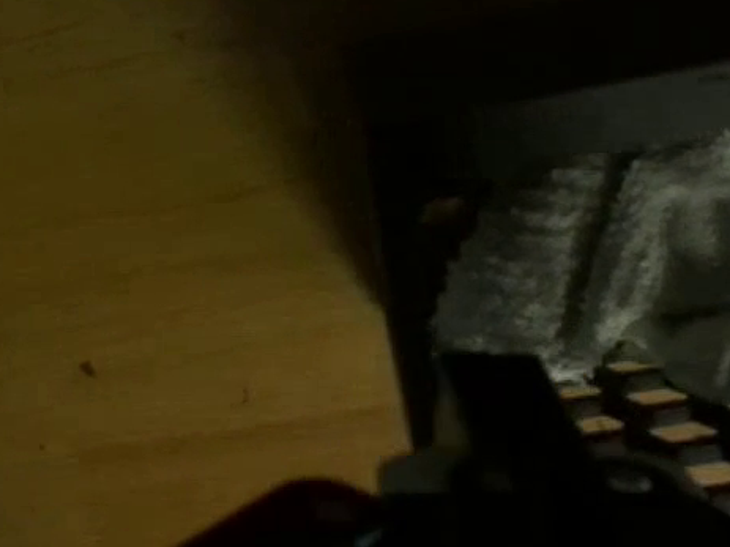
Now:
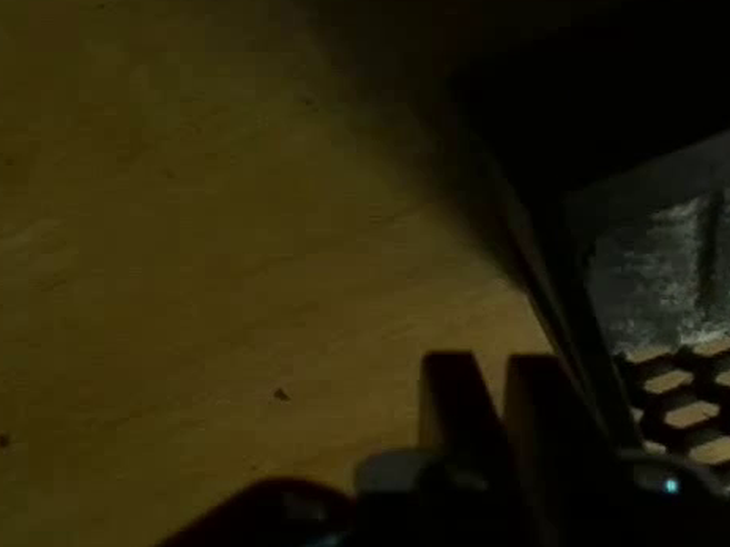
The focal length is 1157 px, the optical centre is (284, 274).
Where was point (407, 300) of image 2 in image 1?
[248, 290]
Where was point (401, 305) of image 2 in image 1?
[240, 293]
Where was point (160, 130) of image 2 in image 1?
[6, 32]
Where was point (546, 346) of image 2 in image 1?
[391, 375]
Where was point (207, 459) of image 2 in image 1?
out of view
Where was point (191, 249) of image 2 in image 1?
[16, 178]
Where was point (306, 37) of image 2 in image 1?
out of view
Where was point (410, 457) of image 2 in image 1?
on the gripper
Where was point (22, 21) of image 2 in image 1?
out of view
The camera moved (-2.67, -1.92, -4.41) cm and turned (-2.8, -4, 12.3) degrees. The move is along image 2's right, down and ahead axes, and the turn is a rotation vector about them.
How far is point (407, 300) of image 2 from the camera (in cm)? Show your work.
Match in image 1: (248, 290)
Lens distortion: small
Corrected for the turn = (248, 290) rotated by (2.8, 4, -12.3) degrees = (326, 233)
Disparity in x = 326 − 407 = -81 px
Pixels from centre = 326 − 284 = 42 px
Depth = (focal length × move right − pixels from centre × move ahead) ÷ disparity = (1157 × (-2.67) − 42 × (-4.41)) ÷ (-81) = (-3089.19 − (-185.22)) ÷ (-81) = -2903.97 ÷ (-81) = 35.9 cm
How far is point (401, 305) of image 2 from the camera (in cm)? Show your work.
Match in image 1: (240, 293)
Lens distortion: small
Corrected for the turn = (240, 293) rotated by (2.8, 4, -12.3) degrees = (319, 237)
Disparity in x = 319 − 401 = -82 px
Pixels from centre = 319 − 284 = 35 px
Depth = (focal length × move right − pixels from centre × move ahead) ÷ disparity = (1157 × (-2.67) − 35 × (-4.41)) ÷ (-82) = (-3089.19 − (-154.35)) ÷ (-82) = -2934.84 ÷ (-82) = 35.8 cm
